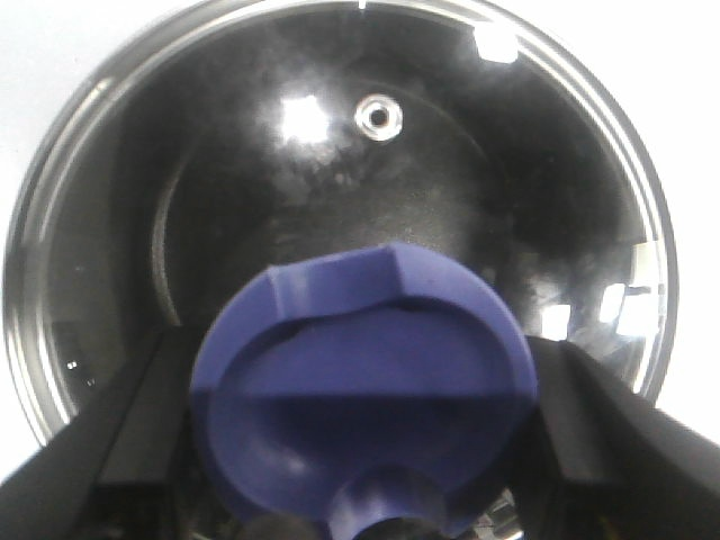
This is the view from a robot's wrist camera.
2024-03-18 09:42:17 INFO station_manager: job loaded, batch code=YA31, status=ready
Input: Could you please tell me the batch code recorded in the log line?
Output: YA31
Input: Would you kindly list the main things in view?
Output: A round glass lid with a metal rim, a blue rounded object, dark gripper fingers
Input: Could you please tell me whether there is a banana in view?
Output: No, there is no banana in view.
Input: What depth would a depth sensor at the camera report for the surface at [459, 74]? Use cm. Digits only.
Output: 17.2
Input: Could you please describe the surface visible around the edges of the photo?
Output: It is a plain, pale white surface.
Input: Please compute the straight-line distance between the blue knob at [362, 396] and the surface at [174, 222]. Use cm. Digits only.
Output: 15.8
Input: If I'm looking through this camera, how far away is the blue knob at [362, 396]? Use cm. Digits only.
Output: 8.6
